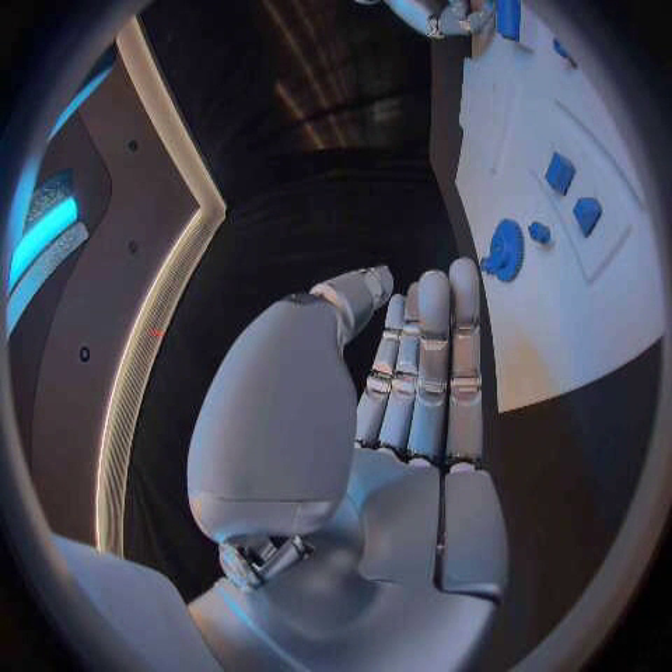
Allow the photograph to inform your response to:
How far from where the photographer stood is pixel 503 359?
191mm

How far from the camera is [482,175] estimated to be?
7.89 inches

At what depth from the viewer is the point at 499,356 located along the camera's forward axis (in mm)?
202

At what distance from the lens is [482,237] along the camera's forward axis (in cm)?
23.7

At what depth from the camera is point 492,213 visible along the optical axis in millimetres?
194
